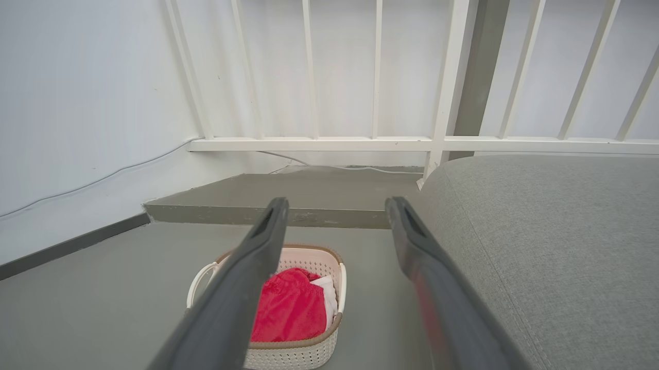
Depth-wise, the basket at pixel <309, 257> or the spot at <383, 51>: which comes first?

That's the basket at pixel <309, 257>.

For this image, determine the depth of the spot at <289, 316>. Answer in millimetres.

Maybe 481mm.

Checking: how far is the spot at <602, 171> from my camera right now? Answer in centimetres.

I'd estimate 37.6cm.

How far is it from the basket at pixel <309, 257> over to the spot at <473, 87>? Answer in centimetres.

The distance is about 82.6cm.

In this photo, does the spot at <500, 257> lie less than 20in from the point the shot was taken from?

Yes

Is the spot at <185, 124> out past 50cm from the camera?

Yes

